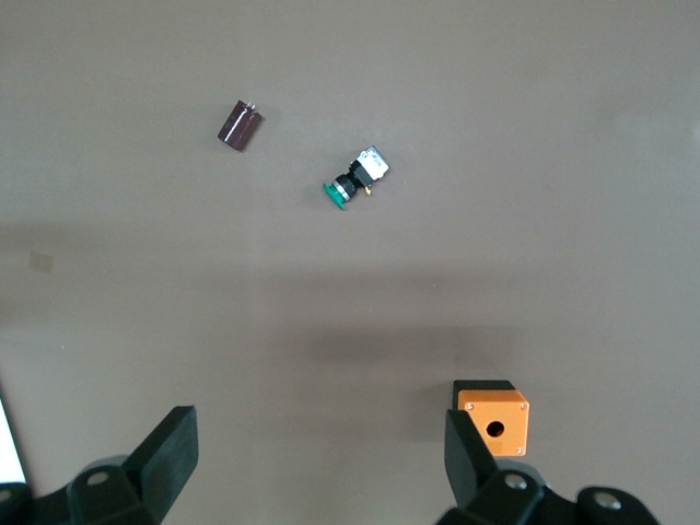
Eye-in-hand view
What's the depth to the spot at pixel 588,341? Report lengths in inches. about 21.7 in
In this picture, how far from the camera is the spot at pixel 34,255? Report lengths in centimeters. about 54.2 cm
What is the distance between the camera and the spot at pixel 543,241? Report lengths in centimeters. about 53.2 cm
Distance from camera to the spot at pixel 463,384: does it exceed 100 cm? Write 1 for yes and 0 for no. 0
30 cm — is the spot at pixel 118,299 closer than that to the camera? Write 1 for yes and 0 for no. 0
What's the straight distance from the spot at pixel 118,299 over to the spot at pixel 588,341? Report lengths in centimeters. about 61.9 cm
